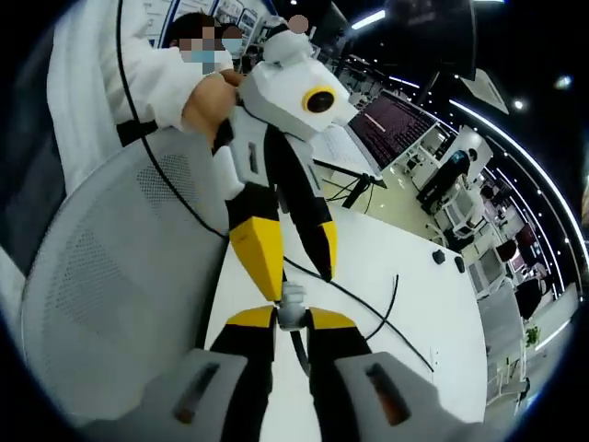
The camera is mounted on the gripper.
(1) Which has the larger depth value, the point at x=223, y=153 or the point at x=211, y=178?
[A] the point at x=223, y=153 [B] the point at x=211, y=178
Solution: B
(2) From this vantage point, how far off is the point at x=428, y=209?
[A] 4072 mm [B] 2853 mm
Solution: B
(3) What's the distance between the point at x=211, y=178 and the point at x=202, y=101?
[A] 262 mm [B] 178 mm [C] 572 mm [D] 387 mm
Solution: B
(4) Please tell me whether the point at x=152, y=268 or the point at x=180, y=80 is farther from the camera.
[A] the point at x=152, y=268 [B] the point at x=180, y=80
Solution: A
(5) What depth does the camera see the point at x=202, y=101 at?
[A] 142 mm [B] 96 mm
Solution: A
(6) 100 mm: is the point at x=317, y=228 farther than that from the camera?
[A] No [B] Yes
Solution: B
